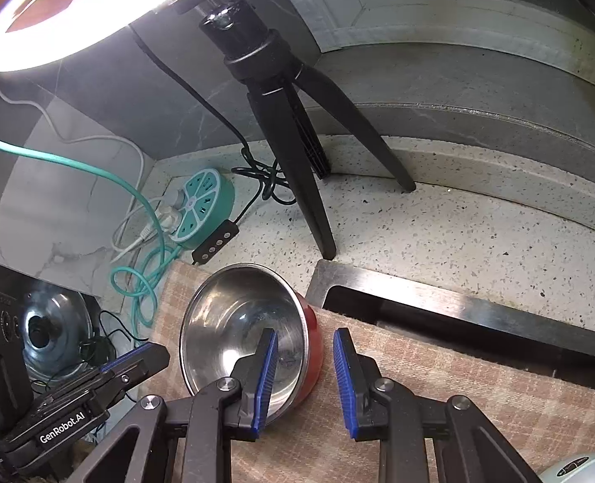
The actual distance between the spot at pixel [287, 167] and the spot at pixel [434, 77] is close to 14.9 centimeters.
Of the spot at pixel [204, 207] and the spot at pixel [303, 380], nearest the camera position is the spot at pixel [303, 380].
In the real scene, the spot at pixel [224, 239] and the spot at pixel [176, 407] are separated by 25.5 centimeters, point to point.
From the lens, the spot at pixel [224, 239] is about 30.8 centimeters away.
Looking through the camera, the spot at pixel [176, 407] is about 6.4 centimeters away.
The depth of the spot at pixel [434, 77] is 15.8 centimeters.
